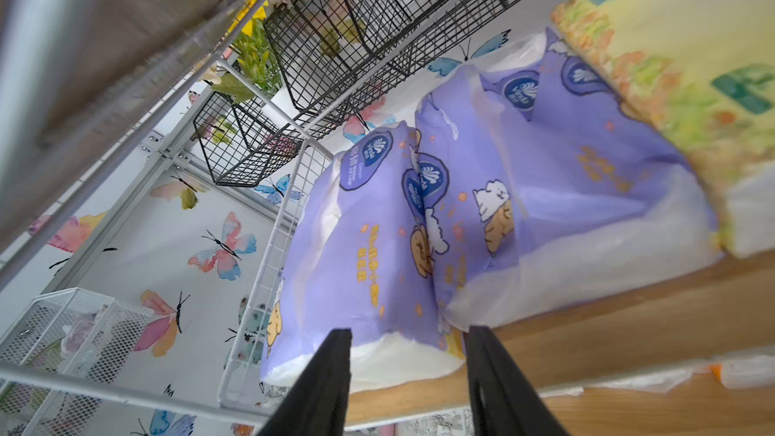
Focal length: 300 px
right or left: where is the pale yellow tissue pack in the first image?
right
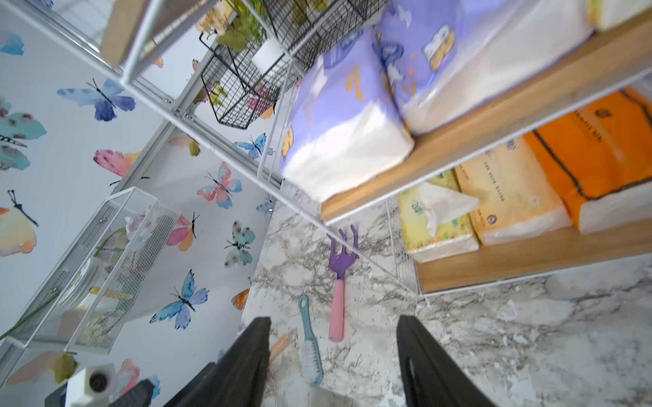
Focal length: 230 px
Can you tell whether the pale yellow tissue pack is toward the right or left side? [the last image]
right
